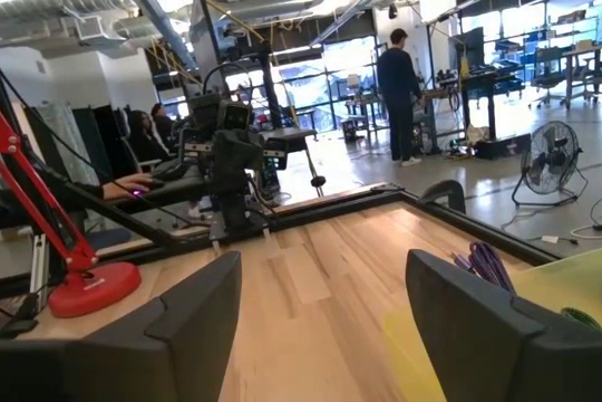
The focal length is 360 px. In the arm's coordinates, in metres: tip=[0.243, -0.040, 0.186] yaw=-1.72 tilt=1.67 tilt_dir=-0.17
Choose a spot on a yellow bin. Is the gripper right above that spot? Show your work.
Yellow bin: at (596, 278)
Going straight down, the gripper lands: below the image
Error right in the image ≈ 0.257 m
Error up in the image ≈ 0.214 m
Image right, in the arm's axes = (cos(yaw), sin(yaw)) = (cos(-1.72), sin(-1.72)) = (-0.149, -0.989)
Image up, in the arm's axes = (-sin(yaw), cos(yaw)) = (0.989, -0.149)
Move = error right × image right + error up × image up = 0.257 × (-0.149, -0.989) + 0.214 × (0.989, -0.149) = (0.173, -0.286) m
Goal = tip + move = (0.243, -0.040) + (0.173, -0.286) = (0.416, -0.326) m
Length of the move = √(0.173² + (-0.286)²) = 0.334 m
Lined up (within 0.02 m)? 0.334 ≥ 0.02, so no
